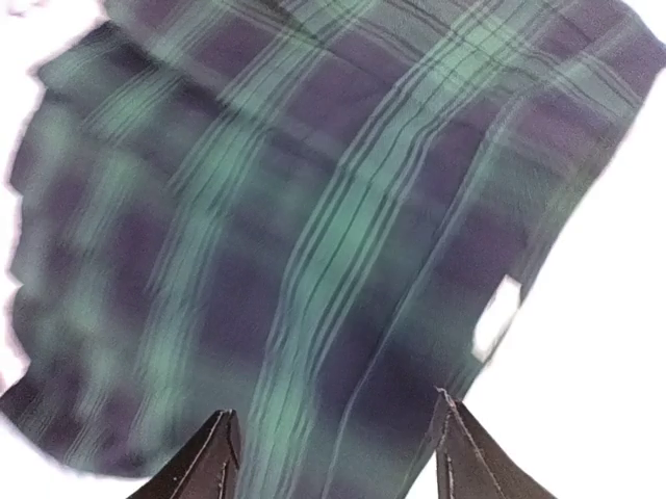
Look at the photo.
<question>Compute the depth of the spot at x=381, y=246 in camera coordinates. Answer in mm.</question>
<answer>182</answer>
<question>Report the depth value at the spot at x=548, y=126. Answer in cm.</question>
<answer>15.6</answer>
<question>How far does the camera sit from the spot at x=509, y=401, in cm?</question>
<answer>16.2</answer>
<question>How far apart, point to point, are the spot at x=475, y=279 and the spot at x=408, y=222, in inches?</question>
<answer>1.8</answer>
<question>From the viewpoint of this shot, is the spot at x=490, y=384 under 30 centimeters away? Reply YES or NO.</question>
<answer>YES</answer>
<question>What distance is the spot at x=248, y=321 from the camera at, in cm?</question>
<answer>19.7</answer>
